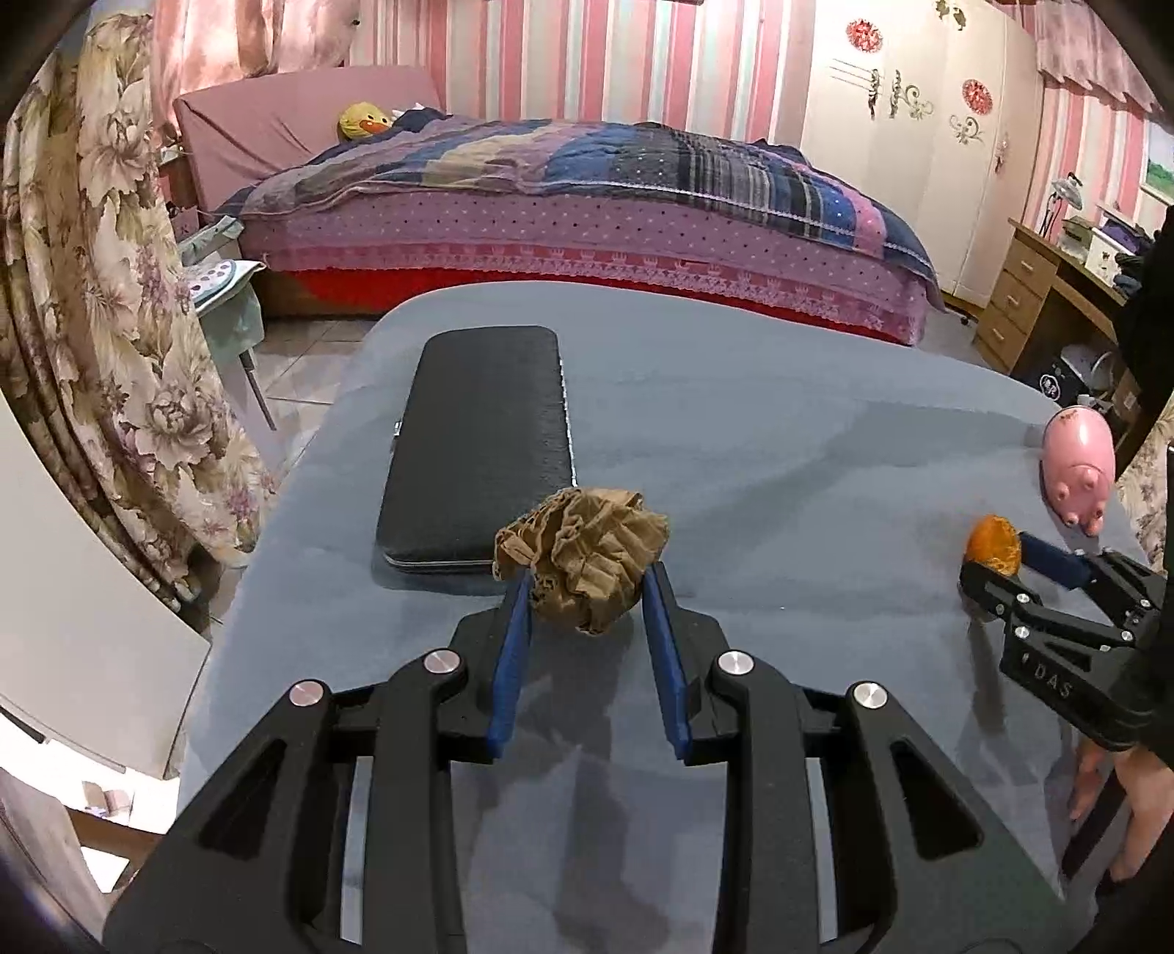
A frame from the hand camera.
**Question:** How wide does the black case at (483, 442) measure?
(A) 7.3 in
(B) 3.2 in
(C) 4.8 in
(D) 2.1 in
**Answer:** (B)

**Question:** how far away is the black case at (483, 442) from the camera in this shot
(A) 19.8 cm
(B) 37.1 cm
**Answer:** (A)

